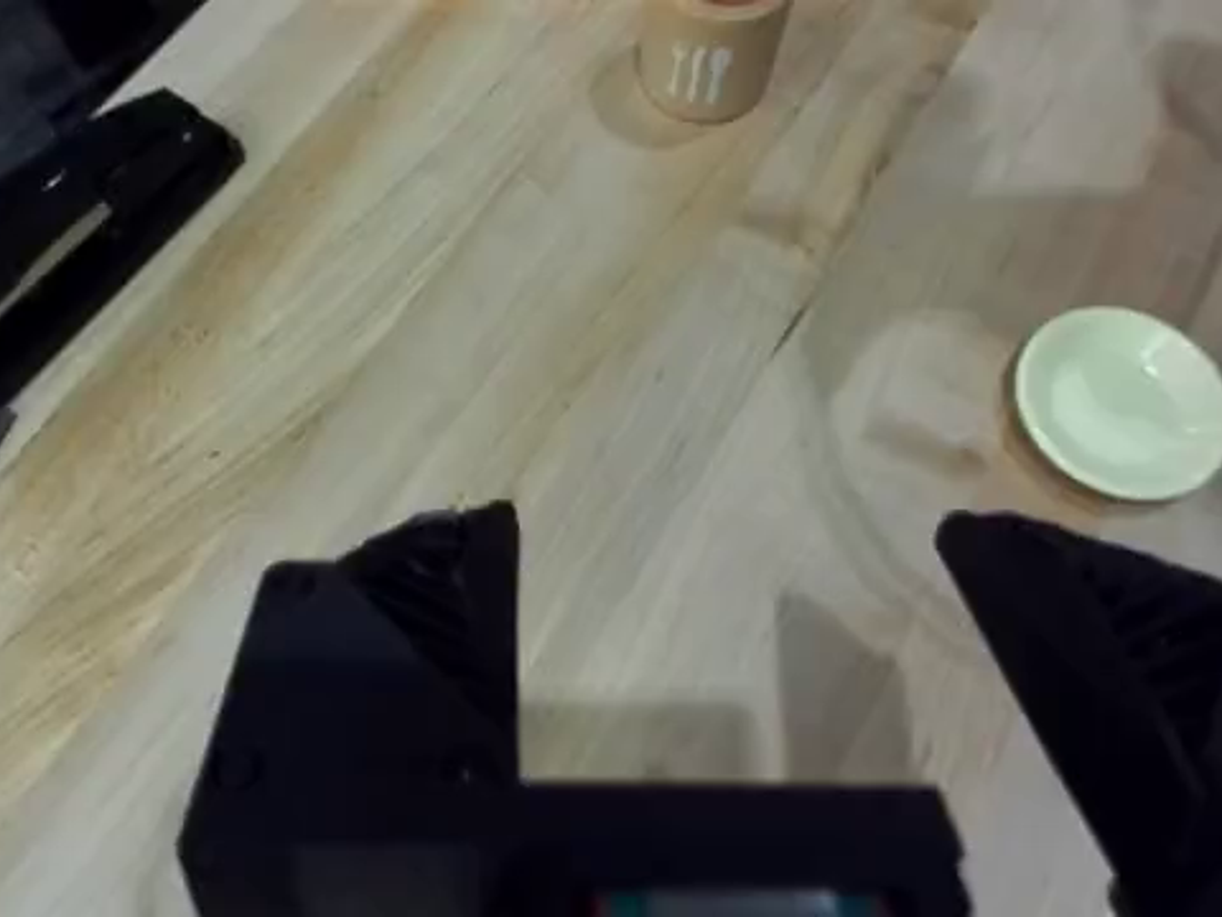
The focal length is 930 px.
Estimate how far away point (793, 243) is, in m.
0.39
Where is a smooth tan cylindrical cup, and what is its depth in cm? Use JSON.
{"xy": [703, 59], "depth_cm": 38.3}
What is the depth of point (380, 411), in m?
0.37
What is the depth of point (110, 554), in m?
0.35
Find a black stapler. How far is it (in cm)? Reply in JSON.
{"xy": [19, 268], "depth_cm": 34.7}
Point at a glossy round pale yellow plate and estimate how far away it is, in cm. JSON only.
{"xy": [1123, 403], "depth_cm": 35.9}
